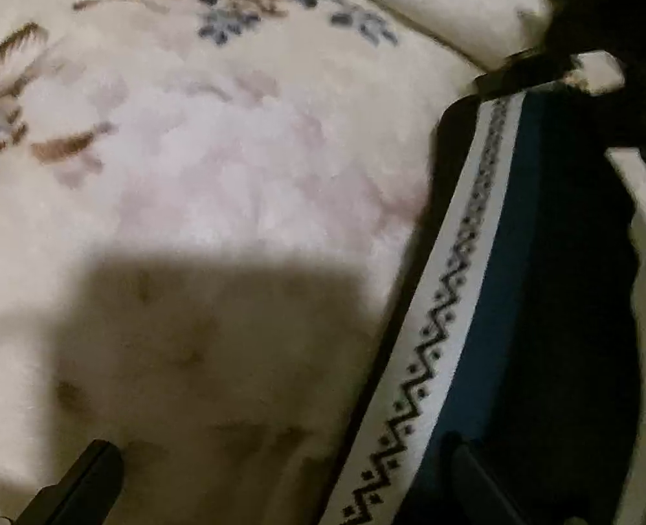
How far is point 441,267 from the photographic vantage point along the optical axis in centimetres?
13.3

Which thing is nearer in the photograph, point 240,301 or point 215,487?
point 215,487

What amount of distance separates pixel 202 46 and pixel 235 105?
41 mm

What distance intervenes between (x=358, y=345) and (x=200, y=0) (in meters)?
0.191

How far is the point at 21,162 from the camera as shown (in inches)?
4.32

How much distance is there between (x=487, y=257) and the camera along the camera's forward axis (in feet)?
0.424

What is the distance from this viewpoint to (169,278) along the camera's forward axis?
11.7cm

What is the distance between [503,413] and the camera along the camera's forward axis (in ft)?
0.333

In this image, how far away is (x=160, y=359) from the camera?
4.20 inches

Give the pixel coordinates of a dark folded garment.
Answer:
[542,308]

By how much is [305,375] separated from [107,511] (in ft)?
0.242

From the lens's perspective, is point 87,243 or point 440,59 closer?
point 87,243

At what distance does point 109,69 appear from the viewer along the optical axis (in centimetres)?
13.7

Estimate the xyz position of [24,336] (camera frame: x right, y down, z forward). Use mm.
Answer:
(-89, 19, 93)

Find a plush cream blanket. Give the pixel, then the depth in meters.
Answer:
(167, 158), 0.131 meters

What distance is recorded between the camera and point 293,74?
0.559ft

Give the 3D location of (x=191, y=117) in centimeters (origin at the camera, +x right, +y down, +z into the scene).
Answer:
(-4.9, -5.8, 14.1)

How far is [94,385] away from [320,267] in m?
0.084

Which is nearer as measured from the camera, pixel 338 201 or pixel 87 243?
pixel 87 243
